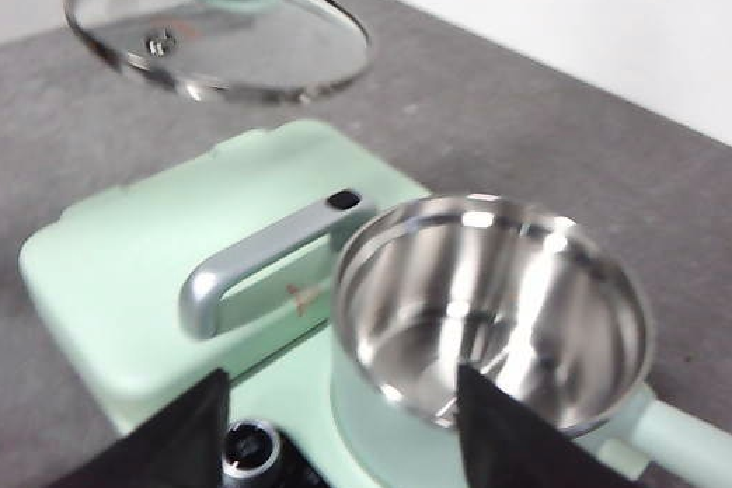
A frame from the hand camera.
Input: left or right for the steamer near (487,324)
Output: Right
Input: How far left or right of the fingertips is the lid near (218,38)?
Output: Left by 5.7cm
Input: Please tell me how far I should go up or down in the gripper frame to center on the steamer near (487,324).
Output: Down by 11.6cm
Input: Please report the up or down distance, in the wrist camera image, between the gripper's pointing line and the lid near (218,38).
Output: Up by 5.2cm
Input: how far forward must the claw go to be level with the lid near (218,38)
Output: 20.2cm
